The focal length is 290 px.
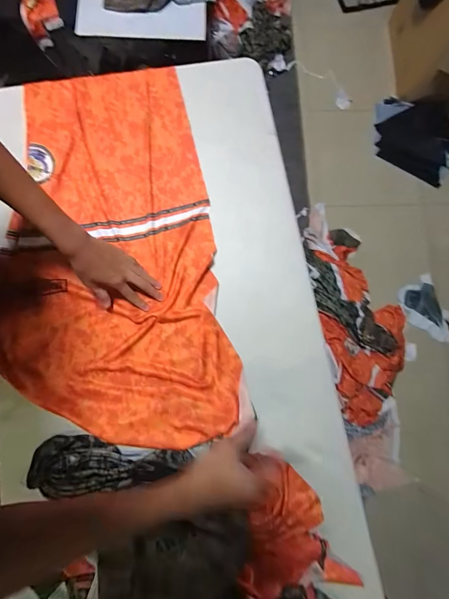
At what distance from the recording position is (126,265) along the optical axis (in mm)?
504

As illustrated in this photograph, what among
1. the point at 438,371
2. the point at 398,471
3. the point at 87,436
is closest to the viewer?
the point at 87,436

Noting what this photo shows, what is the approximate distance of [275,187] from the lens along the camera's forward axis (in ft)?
1.96

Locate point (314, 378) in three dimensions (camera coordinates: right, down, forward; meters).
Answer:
(0.164, 0.140, 0.552)

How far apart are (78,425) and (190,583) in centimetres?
27.5

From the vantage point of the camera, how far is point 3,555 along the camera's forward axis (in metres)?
0.28

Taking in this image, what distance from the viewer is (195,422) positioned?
1.693ft

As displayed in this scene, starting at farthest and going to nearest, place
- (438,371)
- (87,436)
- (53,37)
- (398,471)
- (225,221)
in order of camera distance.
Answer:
(438,371) > (398,471) > (53,37) > (225,221) > (87,436)

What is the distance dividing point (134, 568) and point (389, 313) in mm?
1251

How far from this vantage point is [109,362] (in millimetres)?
533

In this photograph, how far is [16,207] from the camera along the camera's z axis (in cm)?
37.5

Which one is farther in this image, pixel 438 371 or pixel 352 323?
pixel 438 371

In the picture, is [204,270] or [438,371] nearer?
[204,270]

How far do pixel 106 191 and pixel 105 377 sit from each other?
355 mm

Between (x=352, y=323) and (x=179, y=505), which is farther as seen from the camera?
(x=352, y=323)

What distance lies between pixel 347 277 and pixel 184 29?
1.09 m

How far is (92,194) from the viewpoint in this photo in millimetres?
550

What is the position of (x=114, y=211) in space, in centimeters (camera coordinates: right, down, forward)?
(-21.5, -17.5, 55.8)

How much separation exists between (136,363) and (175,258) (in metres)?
0.20

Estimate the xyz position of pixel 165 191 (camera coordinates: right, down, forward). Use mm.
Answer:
(-117, -217, 564)

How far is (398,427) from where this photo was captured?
1.27 meters

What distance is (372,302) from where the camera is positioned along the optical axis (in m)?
1.33

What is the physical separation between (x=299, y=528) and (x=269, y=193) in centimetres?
60.2
